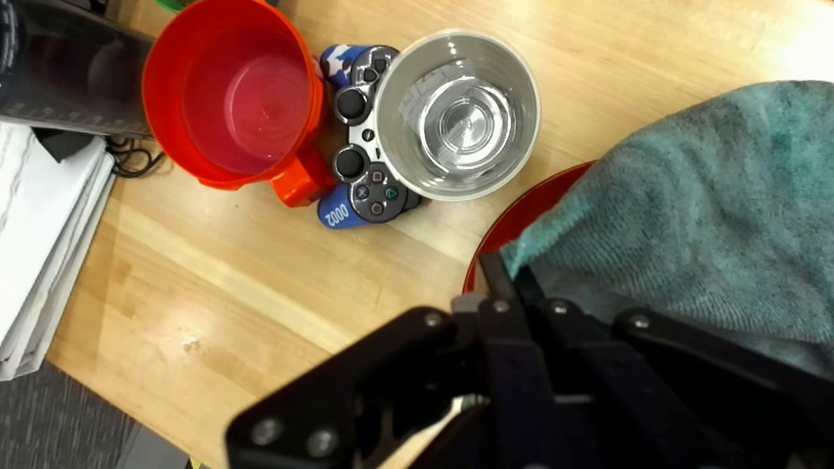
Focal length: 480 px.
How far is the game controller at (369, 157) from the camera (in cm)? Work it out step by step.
Physical size ≈ 13.4 cm
Opposite edges: (368, 223), (372, 46)
Apparent size = √((372 − 368)² + (223 − 46)²) = 177 px
Distance = focal length × physical size ÷ apparent size = 480 × 13.4 ÷ 177 = 36.3 cm
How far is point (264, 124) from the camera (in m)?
0.42
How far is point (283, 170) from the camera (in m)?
0.35
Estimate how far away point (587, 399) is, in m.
0.10
